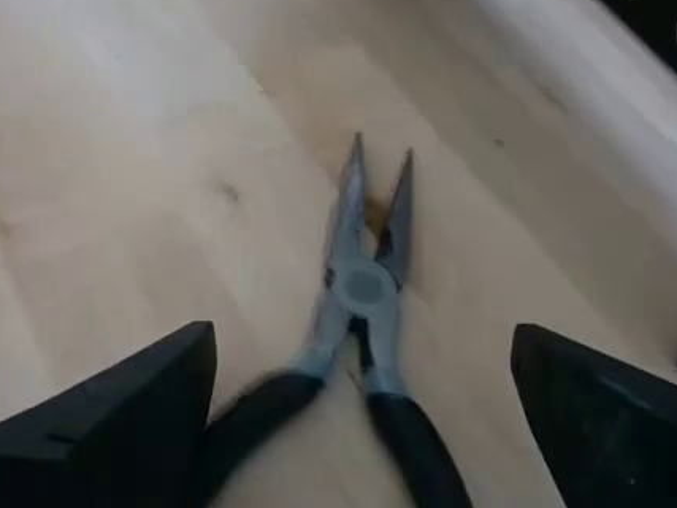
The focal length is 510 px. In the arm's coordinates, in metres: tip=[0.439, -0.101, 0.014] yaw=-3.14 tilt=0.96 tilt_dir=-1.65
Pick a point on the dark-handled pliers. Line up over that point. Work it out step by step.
Dark-handled pliers: at (357, 310)
Where the gripper would land: (357, 356)
Offset right in the image ≈ 0.000 m
Offset up in the image ≈ 0.011 m
Image right, in the arm's axes = (cos(yaw), sin(yaw)) = (cos(-3.14), sin(-3.14)) = (-1.000, -0.002)
Image up, in the arm's axes = (-sin(yaw), cos(yaw)) = (0.002, -1.000)
Move = offset right · image right + offset up · image up = 0.000 · (-1.000, -0.002) + 0.011 · (0.002, -1.000) = (0.000, -0.011) m
New position = tip + move = (0.439, -0.101) + (0.000, -0.011) = (0.439, -0.112) m
Distance to move = √(0.000² + (-0.011)²) = 0.011 m
Lined up before moving (within 0.02 m)? 0.011 < 0.02, so yes
